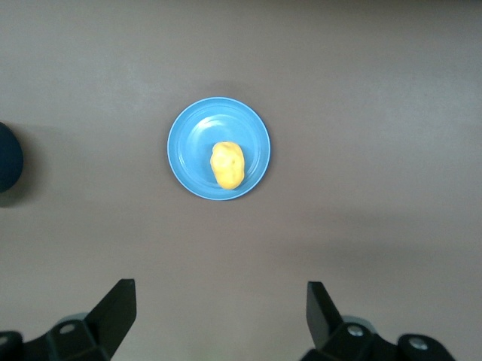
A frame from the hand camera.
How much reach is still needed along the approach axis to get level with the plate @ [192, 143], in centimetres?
43.2 cm
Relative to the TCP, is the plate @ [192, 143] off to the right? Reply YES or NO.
NO
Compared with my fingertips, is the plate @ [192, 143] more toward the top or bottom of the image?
top
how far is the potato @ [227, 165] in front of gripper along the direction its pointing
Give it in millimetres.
381 mm
